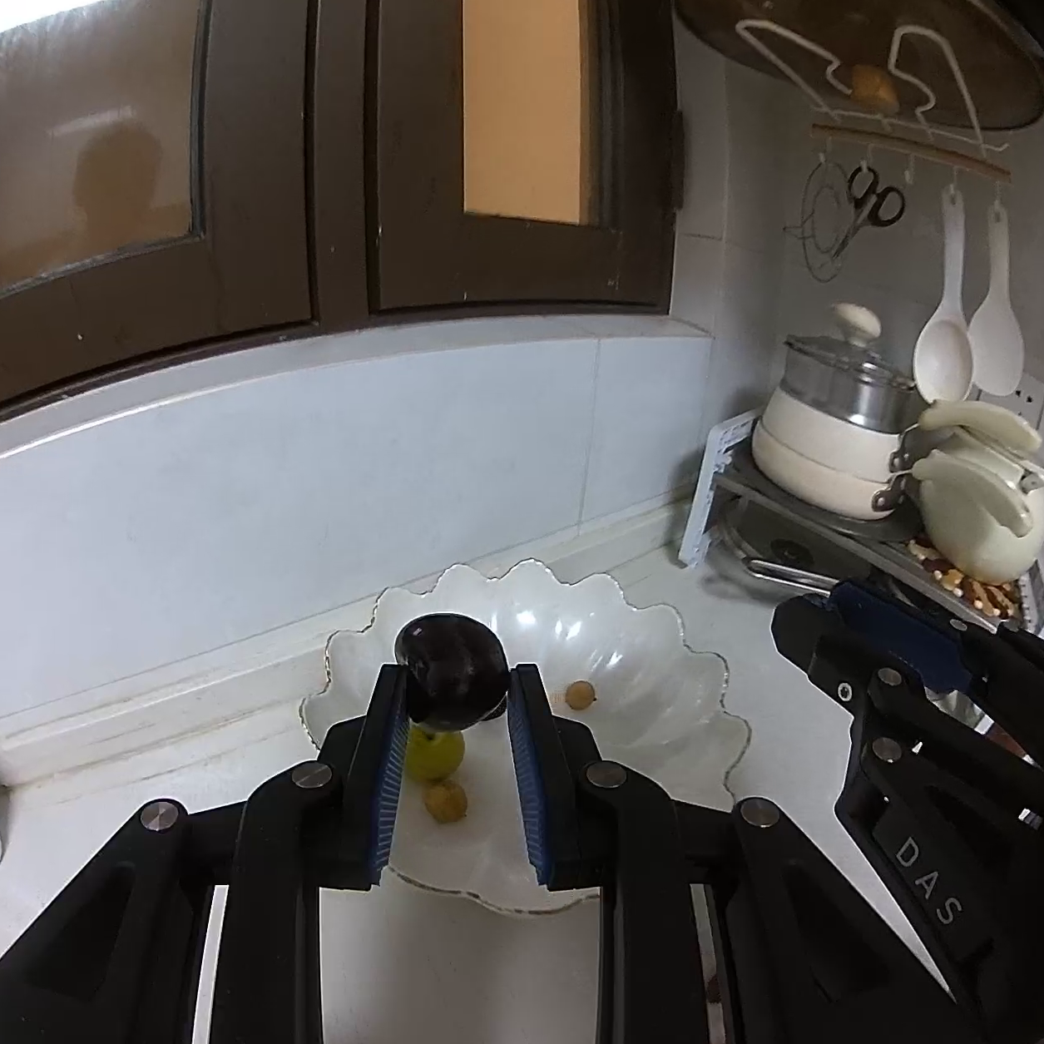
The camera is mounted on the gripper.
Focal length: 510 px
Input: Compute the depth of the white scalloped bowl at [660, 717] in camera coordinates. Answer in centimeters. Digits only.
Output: 34
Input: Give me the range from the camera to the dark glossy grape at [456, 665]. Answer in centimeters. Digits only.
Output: 12
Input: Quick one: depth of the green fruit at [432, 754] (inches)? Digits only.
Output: 12
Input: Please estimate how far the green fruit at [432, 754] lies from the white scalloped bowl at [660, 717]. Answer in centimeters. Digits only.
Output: 17
